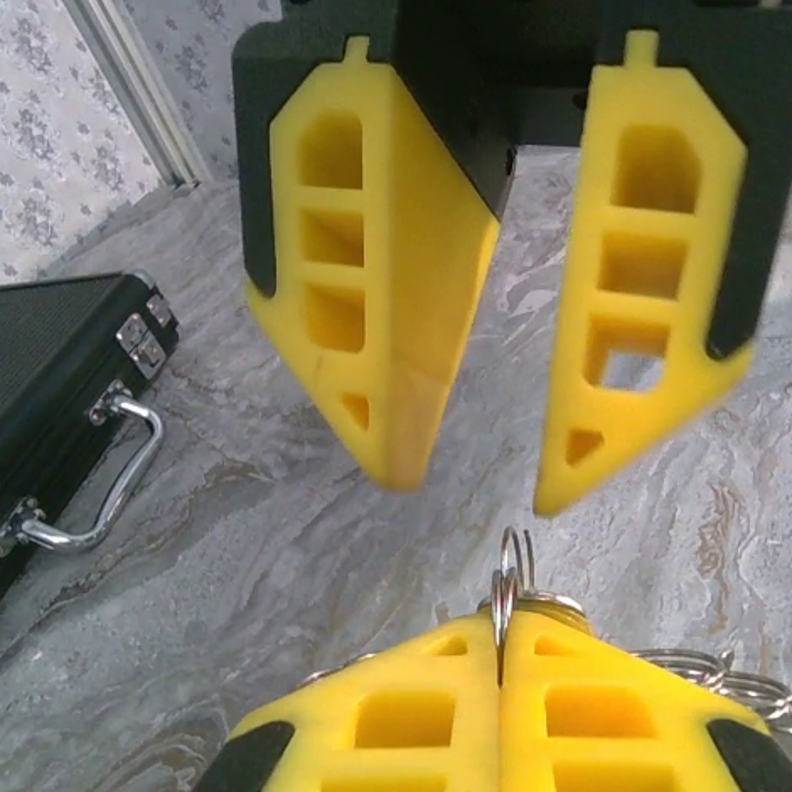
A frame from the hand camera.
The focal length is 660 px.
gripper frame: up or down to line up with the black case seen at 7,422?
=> Move down.
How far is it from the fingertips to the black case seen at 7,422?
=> Something like 375 mm.
